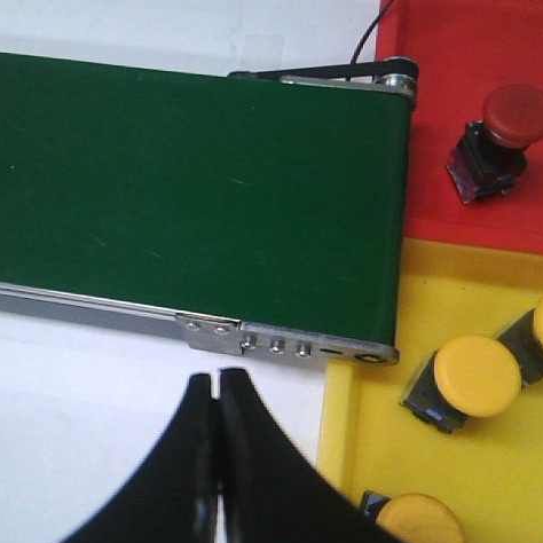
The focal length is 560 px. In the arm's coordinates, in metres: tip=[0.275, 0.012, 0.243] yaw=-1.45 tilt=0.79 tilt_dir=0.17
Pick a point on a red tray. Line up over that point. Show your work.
Red tray: pixel (473, 46)
Spot straight below the gripper: (250, 485)
Offset right in the image ≈ 0.176 m
Offset up in the image ≈ 0.297 m
Image right, in the arm's axes = (cos(yaw), sin(yaw)) = (cos(-1.45), sin(-1.45)) = (0.121, -0.993)
Image up, in the arm's axes = (-sin(yaw), cos(yaw)) = (0.993, 0.121)
Move = offset right * image right + offset up * image up = 0.176 * (0.121, -0.993) + 0.297 * (0.993, 0.121) = (0.316, -0.139) m
New position = tip + move = (0.275, 0.012) + (0.316, -0.139) = (0.591, -0.127) m
Length of the move = sqrt(0.316^2 + (-0.139)^2) = 0.345 m
Lined up before the move (within 0.02 m)? 0.345 >= 0.02, so no
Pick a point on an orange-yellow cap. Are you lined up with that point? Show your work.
Orange-yellow cap: pixel (415, 518)
Spot straight below the gripper: (250, 485)
Offset right in the image ≈ 0.071 m
Offset up in the image ≈ -0.019 m
Image right, in the arm's axes = (cos(yaw), sin(yaw)) = (cos(-1.45), sin(-1.45)) = (0.121, -0.993)
Image up, in the arm's axes = (-sin(yaw), cos(yaw)) = (0.993, 0.121)
Move = offset right * image right + offset up * image up = 0.071 * (0.121, -0.993) + (-0.019) * (0.993, 0.121) = (-0.010, -0.073) m
New position = tip + move = (0.275, 0.012) + (-0.010, -0.073) = (0.265, -0.061) m
Length of the move = sqrt((-0.010)^2 + (-0.073)^2) = 0.074 m
Lined up (within 0.02 m)? 0.074 >= 0.02, so no
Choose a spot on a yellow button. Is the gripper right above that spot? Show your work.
Yellow button: pixel (475, 369)
Spot straight below the gripper: (250, 485)
Offset right in the image ≈ 0.108 m
Offset up in the image ≈ 0.043 m
Image right, in the arm's axes = (cos(yaw), sin(yaw)) = (cos(-1.45), sin(-1.45)) = (0.121, -0.993)
Image up, in the arm's axes = (-sin(yaw), cos(yaw)) = (0.993, 0.121)
Move = offset right * image right + offset up * image up = 0.108 * (0.121, -0.993) + 0.043 * (0.993, 0.121) = (0.056, -0.102) m
New position = tip + move = (0.275, 0.012) + (0.056, -0.102) = (0.331, -0.090) m
Length of the move = sqrt(0.056^2 + (-0.102)^2) = 0.116 m
Lined up (within 0.02 m)? 0.116 >= 0.02, so no
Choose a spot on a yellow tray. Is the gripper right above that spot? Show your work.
Yellow tray: pixel (509, 472)
Spot straight below the gripper: (250, 485)
Offset right in the image ≈ 0.143 m
Offset up in the image ≈ 0.004 m
Image right, in the arm's axes = (cos(yaw), sin(yaw)) = (cos(-1.45), sin(-1.45)) = (0.121, -0.993)
Image up, in the arm's axes = (-sin(yaw), cos(yaw)) = (0.993, 0.121)
Move = offset right * image right + offset up * image up = 0.143 * (0.121, -0.993) + 0.004 * (0.993, 0.121) = (0.021, -0.142) m
New position = tip + move = (0.275, 0.012) + (0.021, -0.142) = (0.296, -0.130) m
Length of the move = sqrt(0.021^2 + (-0.142)^2) = 0.144 m
Lined up (within 0.02 m)? 0.144 >= 0.02, so no
